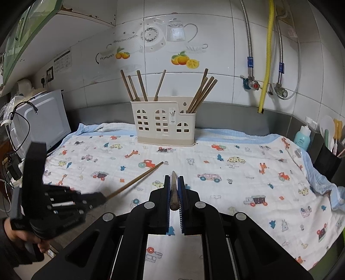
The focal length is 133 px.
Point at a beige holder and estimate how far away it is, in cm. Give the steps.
Location: (165, 120)
Edge pixels: (134, 120), (194, 124)
Apparent size = √((194 - 134)² + (124 - 120)²) = 60 px
True size ≈ 18.8 cm
Depth = focal length × true size / apparent size = 133 × 18.8 / 60 = 41.7 cm
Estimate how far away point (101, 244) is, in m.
0.044
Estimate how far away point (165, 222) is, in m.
0.068
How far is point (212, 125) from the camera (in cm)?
49.3
